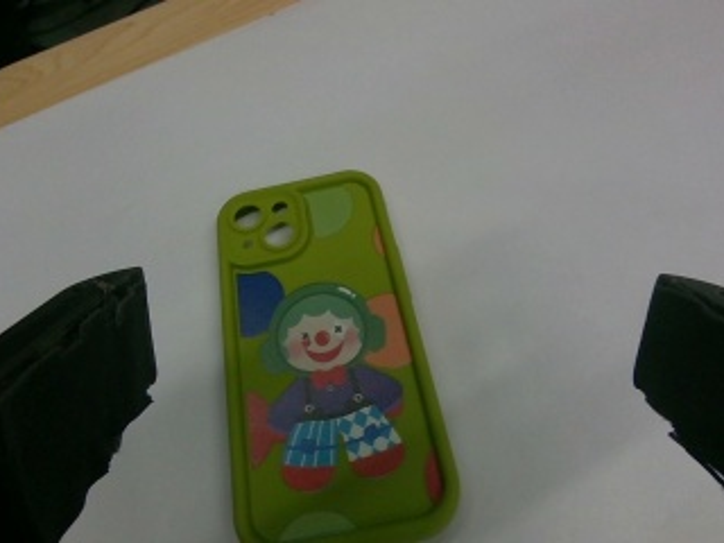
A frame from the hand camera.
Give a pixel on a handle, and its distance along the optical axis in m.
can't see any handle
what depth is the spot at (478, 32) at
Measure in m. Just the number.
0.279
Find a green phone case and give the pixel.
(331, 360)
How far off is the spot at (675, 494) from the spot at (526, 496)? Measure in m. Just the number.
0.048
